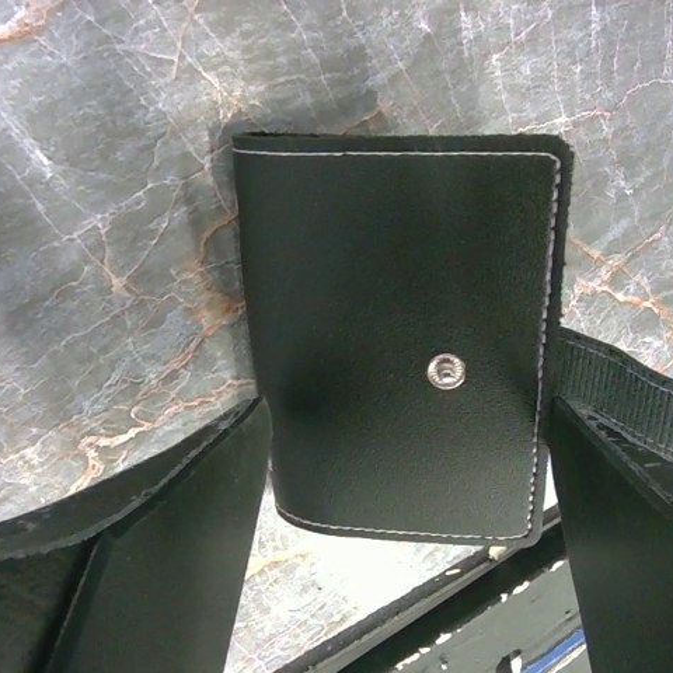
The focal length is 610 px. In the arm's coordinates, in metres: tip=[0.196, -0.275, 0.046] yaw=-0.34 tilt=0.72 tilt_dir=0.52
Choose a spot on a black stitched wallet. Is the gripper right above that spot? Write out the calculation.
Black stitched wallet: pixel (404, 227)
Spot straight below the gripper: (408, 413)
Gap right in the image ≈ -0.003 m
Gap up in the image ≈ 0.047 m
Image right, in the arm's axes = (cos(yaw), sin(yaw)) = (cos(-0.34), sin(-0.34)) = (0.943, -0.333)
Image up, in the arm's axes = (-sin(yaw), cos(yaw)) = (0.333, 0.943)
Move = gap right × image right + gap up × image up = -0.003 × (0.943, -0.333) + 0.047 × (0.333, 0.943) = (0.013, 0.045) m
Target = tip + move = (0.196, -0.275) + (0.013, 0.045) = (0.209, -0.230) m
Distance to move = √(0.013² + 0.045²) = 0.047 m
Lined up (within 0.02 m)? 0.047 ≥ 0.02, so no
